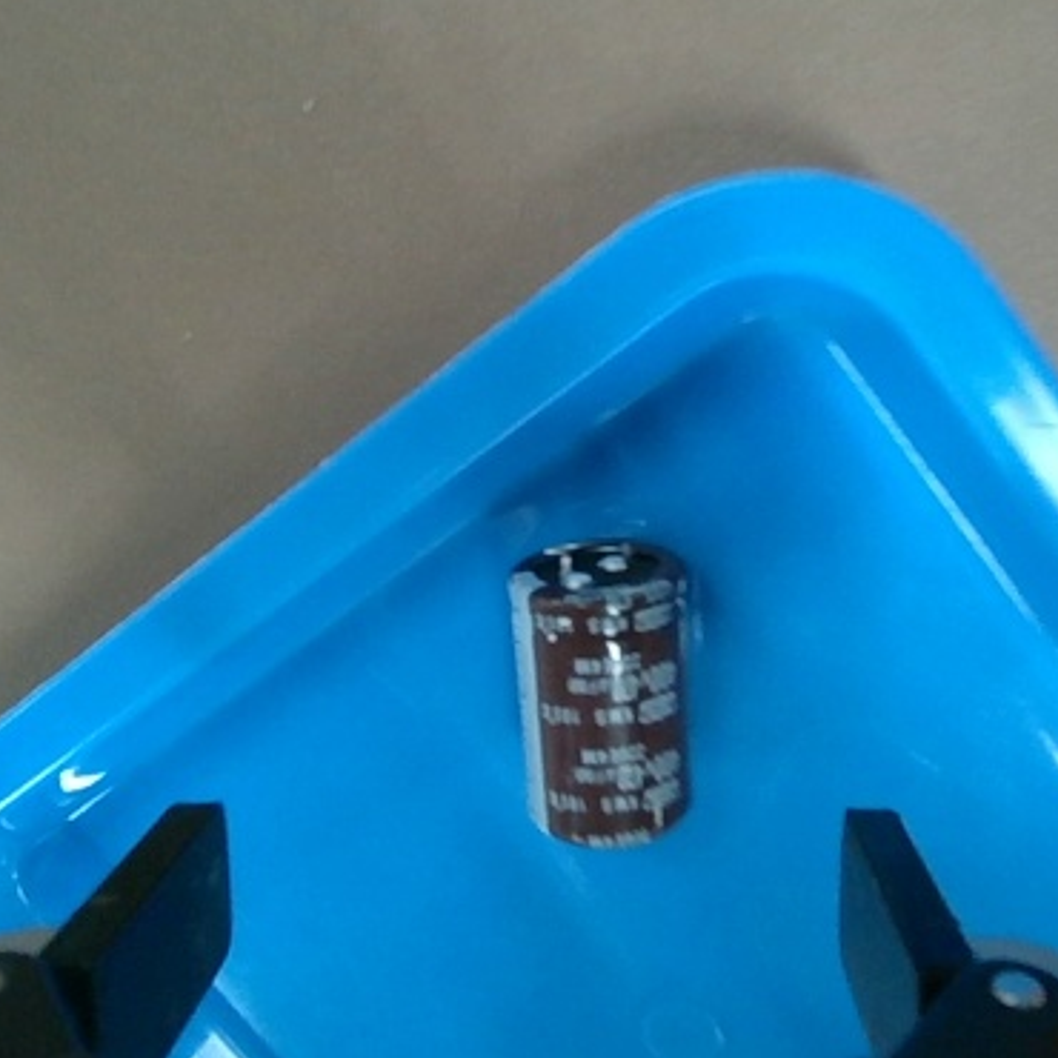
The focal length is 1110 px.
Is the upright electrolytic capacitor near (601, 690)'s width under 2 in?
yes
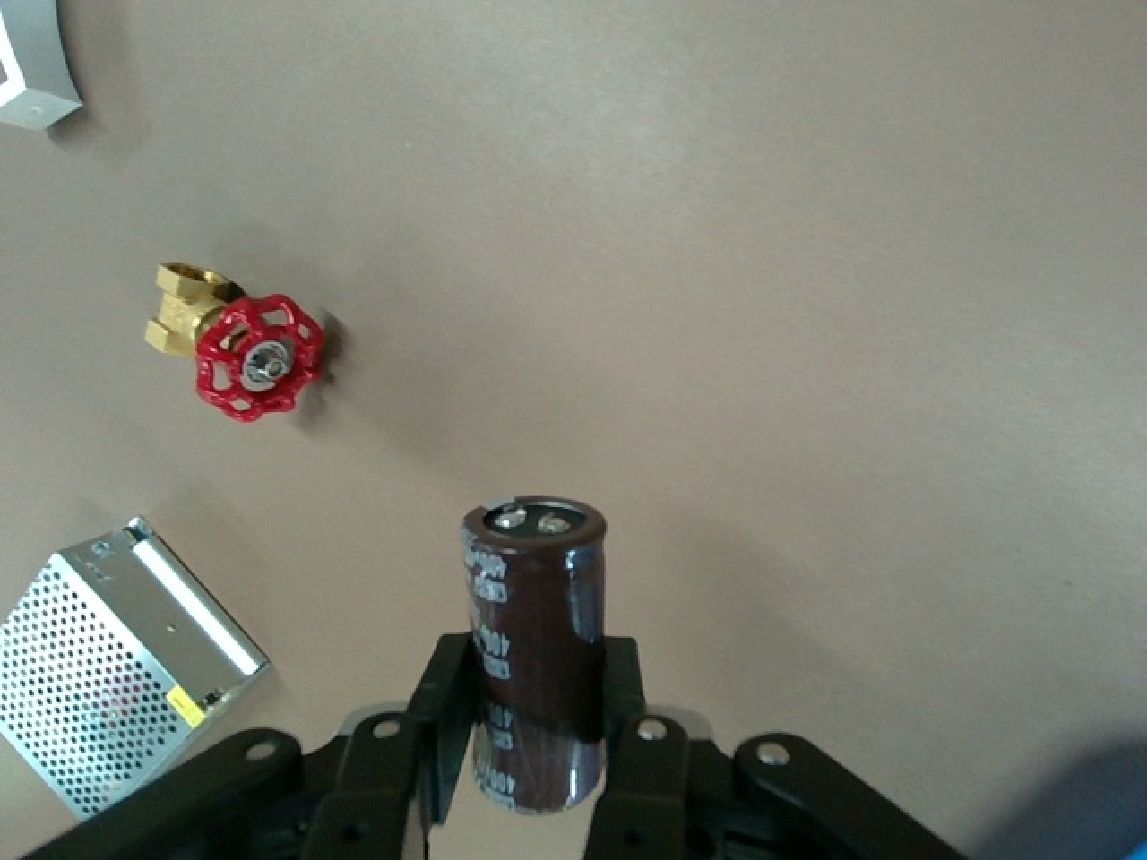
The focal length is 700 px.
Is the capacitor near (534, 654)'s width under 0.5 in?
no
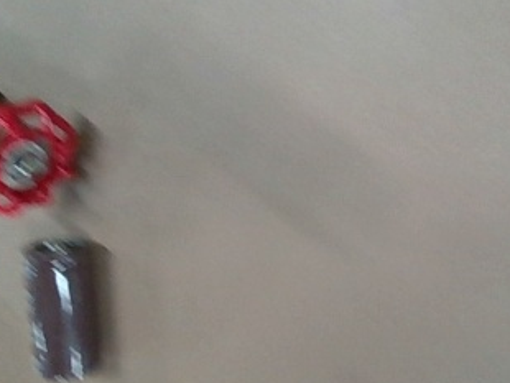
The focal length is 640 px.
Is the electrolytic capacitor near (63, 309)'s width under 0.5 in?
no
